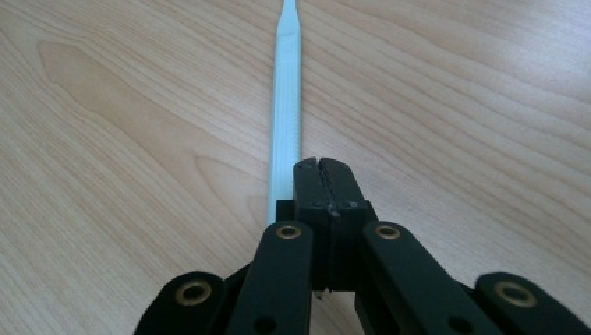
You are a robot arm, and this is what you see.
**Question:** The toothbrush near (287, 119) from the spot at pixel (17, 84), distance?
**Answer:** Going straight from the toothbrush near (287, 119) to the spot at pixel (17, 84) covers 14.7cm.

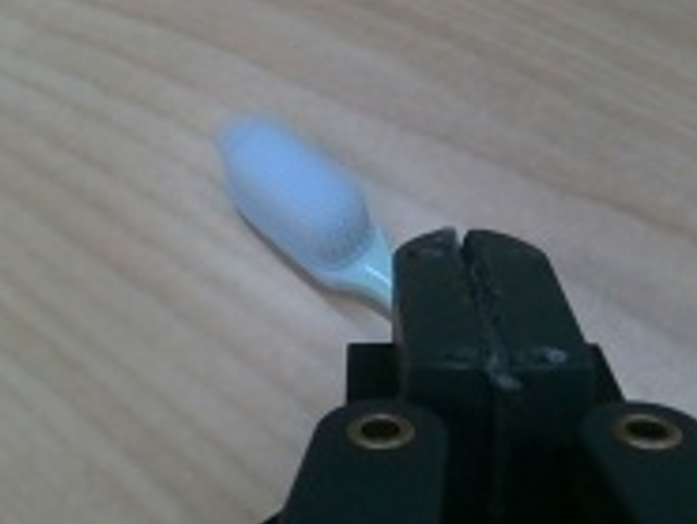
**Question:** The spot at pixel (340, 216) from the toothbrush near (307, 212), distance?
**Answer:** Going straight from the spot at pixel (340, 216) to the toothbrush near (307, 212) covers 0.5cm.

